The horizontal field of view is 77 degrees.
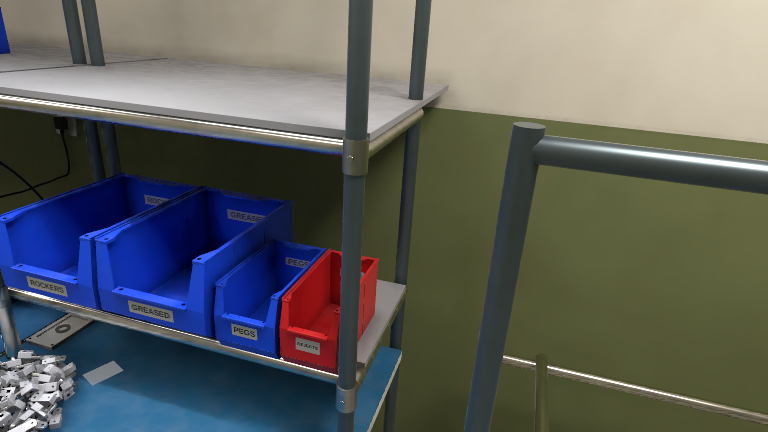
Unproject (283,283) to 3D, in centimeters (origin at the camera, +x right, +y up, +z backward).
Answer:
(-20.1, -13.5, -96.7)

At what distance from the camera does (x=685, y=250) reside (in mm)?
1137

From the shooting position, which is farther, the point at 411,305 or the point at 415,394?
the point at 415,394

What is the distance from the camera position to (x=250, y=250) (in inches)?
34.74

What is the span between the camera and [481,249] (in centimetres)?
128.7

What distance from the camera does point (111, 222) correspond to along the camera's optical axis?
43.49 inches

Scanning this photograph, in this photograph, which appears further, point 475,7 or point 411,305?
point 411,305

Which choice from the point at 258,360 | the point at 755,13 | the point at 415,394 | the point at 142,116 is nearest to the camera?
the point at 142,116

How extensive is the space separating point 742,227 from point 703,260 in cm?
10.8

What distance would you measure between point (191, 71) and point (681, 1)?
1049mm

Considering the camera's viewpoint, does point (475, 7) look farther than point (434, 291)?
No

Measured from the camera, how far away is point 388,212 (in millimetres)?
1329

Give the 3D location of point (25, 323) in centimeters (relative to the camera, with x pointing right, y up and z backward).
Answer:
(-82.5, -24.7, -111.2)

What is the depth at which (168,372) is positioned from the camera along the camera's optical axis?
0.99 meters

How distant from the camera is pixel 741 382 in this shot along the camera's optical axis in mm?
1208

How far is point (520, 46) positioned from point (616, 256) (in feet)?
1.83

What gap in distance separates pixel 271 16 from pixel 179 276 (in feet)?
2.26

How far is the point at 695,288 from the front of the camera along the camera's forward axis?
45.71 inches

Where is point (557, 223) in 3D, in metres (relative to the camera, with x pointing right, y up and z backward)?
(0.432, -0.019, -1.204)

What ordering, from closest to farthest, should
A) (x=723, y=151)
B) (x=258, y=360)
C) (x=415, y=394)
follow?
(x=258, y=360), (x=723, y=151), (x=415, y=394)

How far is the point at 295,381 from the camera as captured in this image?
3.245 feet

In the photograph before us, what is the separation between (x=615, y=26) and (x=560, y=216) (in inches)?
17.36

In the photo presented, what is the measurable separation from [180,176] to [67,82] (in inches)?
25.89
